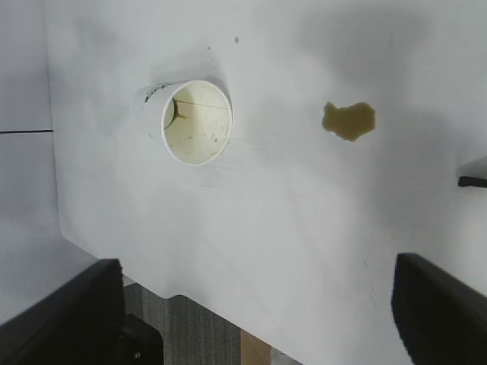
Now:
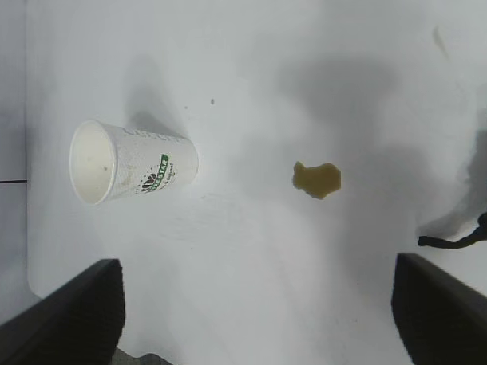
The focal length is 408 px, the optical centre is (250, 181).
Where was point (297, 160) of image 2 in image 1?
[327, 101]
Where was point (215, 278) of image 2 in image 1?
[242, 223]
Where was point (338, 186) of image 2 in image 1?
[371, 127]
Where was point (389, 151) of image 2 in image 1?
[430, 86]
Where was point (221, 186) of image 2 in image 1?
[247, 130]
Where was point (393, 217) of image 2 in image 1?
[431, 158]
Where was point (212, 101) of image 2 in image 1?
[236, 39]
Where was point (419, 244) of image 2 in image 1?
[459, 184]
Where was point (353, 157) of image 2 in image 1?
[389, 94]
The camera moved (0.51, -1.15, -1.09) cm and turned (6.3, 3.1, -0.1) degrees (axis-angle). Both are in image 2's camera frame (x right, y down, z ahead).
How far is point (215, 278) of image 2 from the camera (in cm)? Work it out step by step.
Same point in image 1: (242, 223)
Lens distortion: small
Corrected for the turn = (242, 223) rotated by (-6.3, -3.1, 0.1) degrees = (219, 269)
Disparity in y = 269 - 278 = -9 px, too small to triangulate
Depth by eye ~ 44.4 cm
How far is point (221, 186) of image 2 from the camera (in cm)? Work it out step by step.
Same point in image 1: (247, 130)
Lens distortion: small
Corrected for the turn = (247, 130) rotated by (-6.3, -3.1, 0.1) degrees = (225, 175)
Disparity in y = 175 - 186 = -11 px
Pixels from centre = 175 - 181 = -6 px
Depth = (focal length * move down - pixels from centre * move ahead) / disparity = (408 * (-1.15) - (-6) * (-1.09)) / (-11) = (-469.2 - 6.54) / (-11) = -475.74 / (-11) = 43.2 cm
